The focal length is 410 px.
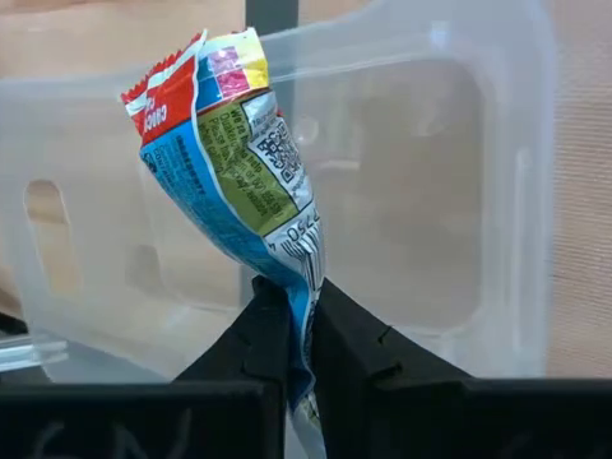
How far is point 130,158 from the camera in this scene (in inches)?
9.07

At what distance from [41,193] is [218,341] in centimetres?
26.8

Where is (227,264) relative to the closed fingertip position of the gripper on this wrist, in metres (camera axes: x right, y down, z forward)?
(-0.043, 0.001, 0.116)

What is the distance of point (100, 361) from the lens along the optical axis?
0.30m

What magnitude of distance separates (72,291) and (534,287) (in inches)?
11.26

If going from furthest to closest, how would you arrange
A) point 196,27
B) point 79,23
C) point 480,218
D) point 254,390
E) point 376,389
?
point 79,23
point 196,27
point 480,218
point 376,389
point 254,390

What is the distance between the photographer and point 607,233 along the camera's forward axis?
0.16 meters

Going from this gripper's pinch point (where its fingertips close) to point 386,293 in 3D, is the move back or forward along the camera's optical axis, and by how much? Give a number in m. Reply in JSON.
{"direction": "forward", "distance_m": 0.086}

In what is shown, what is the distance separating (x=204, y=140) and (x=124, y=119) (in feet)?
0.58

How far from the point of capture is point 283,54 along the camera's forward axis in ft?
0.60

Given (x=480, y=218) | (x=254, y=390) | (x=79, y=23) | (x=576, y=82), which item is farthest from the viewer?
(x=79, y=23)

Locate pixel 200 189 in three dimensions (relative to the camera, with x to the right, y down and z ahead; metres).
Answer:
(-0.021, -0.008, 0.079)

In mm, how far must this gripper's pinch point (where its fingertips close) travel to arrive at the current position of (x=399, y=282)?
93

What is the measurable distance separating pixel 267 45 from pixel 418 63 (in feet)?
0.22

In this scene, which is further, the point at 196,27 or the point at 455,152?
the point at 196,27

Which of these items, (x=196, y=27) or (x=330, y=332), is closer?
(x=330, y=332)

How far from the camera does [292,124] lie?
189 mm

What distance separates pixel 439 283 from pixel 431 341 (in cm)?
2.9

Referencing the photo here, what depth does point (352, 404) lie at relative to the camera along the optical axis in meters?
0.07

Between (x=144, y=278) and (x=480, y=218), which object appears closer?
(x=480, y=218)

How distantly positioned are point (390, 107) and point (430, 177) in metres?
0.03

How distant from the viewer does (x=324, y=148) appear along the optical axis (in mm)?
187

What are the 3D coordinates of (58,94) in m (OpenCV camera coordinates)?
(-0.153, -0.083, 0.240)

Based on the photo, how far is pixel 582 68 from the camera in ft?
0.48

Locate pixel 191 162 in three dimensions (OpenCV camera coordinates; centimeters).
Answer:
(-2.2, -1.3, 7.8)

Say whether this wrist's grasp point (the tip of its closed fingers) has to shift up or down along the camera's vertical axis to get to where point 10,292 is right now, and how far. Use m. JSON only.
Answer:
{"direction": "down", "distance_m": 0.035}

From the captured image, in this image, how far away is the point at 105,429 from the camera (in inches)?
1.35
